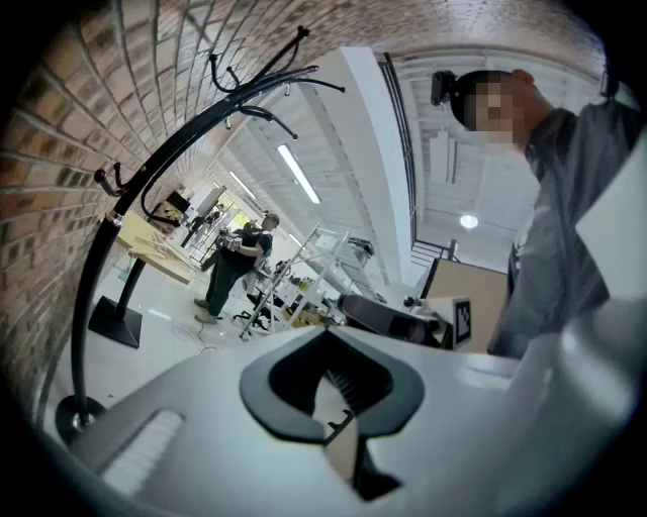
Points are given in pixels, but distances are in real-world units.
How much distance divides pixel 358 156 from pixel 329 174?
1143mm

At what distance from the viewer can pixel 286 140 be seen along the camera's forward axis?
2294 mm

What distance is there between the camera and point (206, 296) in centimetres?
179.3

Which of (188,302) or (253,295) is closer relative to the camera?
(188,302)

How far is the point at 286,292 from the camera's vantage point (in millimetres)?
1813

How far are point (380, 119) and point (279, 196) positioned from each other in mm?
3761

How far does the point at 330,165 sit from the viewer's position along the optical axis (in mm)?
2320

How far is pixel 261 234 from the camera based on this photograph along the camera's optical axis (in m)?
1.896

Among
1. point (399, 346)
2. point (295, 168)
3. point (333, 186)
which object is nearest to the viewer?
point (399, 346)

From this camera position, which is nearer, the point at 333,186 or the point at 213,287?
the point at 213,287

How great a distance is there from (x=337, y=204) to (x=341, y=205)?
0.350ft

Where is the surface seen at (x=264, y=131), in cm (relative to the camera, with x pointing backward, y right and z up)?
(-231.1, -118.7, 231.3)

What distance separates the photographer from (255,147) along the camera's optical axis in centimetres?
285.4

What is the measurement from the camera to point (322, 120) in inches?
60.69

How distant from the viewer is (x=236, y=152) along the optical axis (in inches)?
125.12

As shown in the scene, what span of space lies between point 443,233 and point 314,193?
3957mm

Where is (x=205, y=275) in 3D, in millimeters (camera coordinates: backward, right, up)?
(-2751, -2602, -464)

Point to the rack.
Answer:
(103, 251)
